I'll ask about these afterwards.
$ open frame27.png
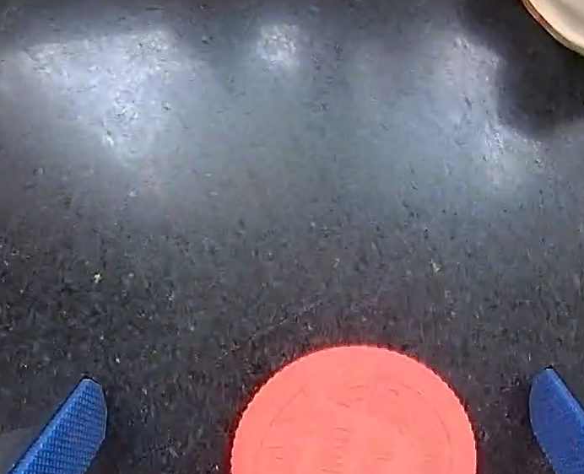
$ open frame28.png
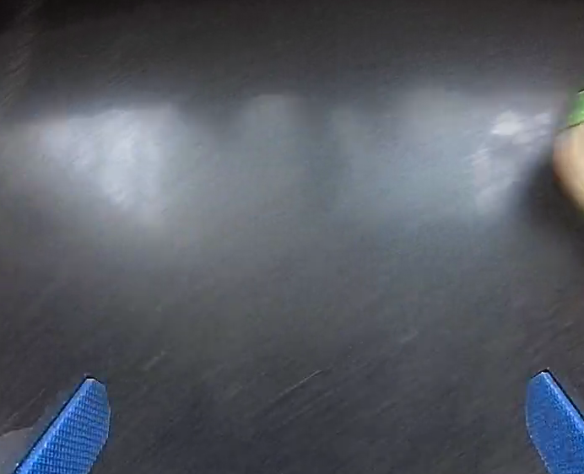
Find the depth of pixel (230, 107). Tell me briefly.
Roughly 20.4 cm from the viewpoint.
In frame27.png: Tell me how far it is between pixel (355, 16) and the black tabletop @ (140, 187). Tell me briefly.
About 7.8 cm.
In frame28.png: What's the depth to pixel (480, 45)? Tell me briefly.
Around 20.5 cm.
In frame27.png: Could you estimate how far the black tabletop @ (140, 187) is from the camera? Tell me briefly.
Its depth is about 13.2 cm.
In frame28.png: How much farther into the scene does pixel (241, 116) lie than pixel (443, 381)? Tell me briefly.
The gap is 2.7 cm.
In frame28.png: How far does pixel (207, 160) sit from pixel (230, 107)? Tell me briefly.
Around 2.4 cm.
